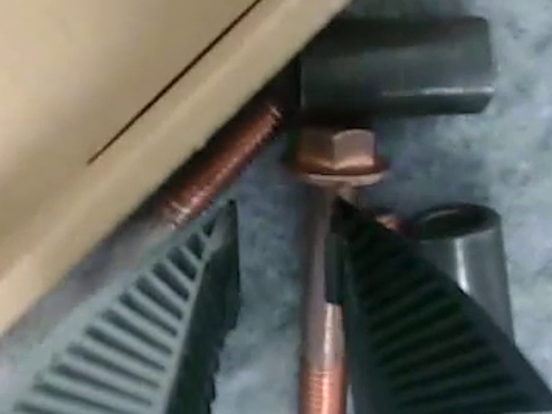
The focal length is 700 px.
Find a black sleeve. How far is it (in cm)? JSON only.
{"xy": [396, 69], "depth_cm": 12.3}
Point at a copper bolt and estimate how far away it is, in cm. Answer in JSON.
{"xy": [318, 349], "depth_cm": 14.0}
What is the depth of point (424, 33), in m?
0.12
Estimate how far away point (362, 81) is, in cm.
12.3
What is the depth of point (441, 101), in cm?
12.6
